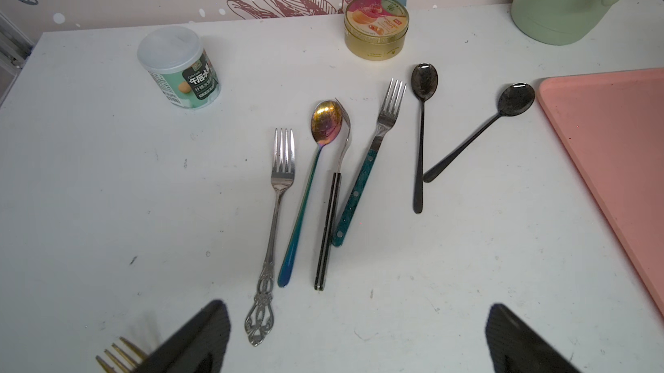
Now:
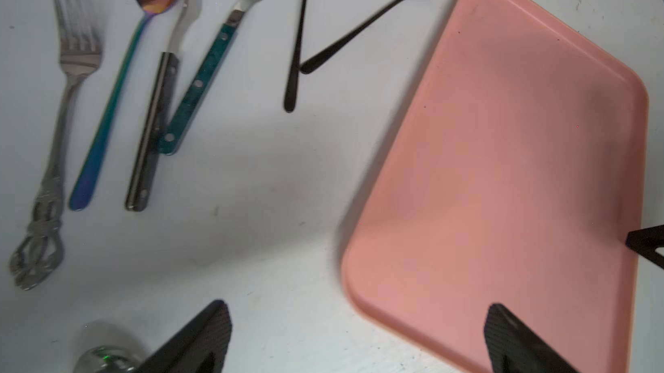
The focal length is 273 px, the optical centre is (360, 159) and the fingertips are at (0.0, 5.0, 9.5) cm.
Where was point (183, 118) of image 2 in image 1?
[347, 220]
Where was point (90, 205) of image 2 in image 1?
[289, 283]
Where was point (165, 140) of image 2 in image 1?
[337, 236]
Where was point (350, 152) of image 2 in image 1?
[470, 246]
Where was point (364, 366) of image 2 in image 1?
out of view
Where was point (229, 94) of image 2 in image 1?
[375, 200]
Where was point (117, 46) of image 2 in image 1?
[302, 168]
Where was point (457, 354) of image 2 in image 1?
out of view
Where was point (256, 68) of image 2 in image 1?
[391, 179]
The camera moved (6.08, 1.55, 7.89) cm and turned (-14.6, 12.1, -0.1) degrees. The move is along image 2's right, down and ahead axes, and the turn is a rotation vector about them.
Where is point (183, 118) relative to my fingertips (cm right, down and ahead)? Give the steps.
Match in image 1: (347, 220)
Lens distortion: small
Corrected for the turn = (347, 220) rotated by (14.6, -12.1, 0.1) degrees = (288, 150)
Shift in x = 288 - 183 = 105 px
Pixels from centre = 288 - 360 = -72 px
Depth = (focal length * move right - pixels from centre * move ahead) / shift = (273 * 6.08 - (-72) * 7.89) / 105 = (1659.84 - (-568.08)) / 105 = 2227.92 / 105 = 21.2 cm
Right of the camera ≈ -13.8 cm
Down from the camera ≈ -3.0 cm
From the fingertips = (right, down, depth) - fingertips = (-13.8, -3.0, 21.2) - (0.0, 5.0, 9.5) = (-13.8, -8.0, 11.7) cm
If I closed now, would that point be between the fingertips? no
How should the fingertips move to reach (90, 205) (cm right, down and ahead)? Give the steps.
Match in image 1: (289, 283)
Lens distortion: small
Corrected for the turn = (289, 283) rotated by (14.6, -12.1, 0.1) degrees = (231, 212)
Shift in x = 231 - 90 = 141 px
Pixels from centre = 231 - 360 = -129 px
Depth = (focal length * move right - pixels from centre * move ahead) / shift = (273 * 6.08 - (-129) * 7.89) / 141 = (1659.84 - (-1017.81)) / 141 = 2677.65 / 141 = 19.0 cm
Right of the camera ≈ -18.9 cm
Down from the camera ≈ 3.0 cm
From the fingertips = (right, down, depth) - fingertips = (-18.9, 3.0, 19.0) - (0.0, 5.0, 9.5) = (-18.9, -2.0, 9.5) cm
If I closed now, would that point be between the fingertips? no
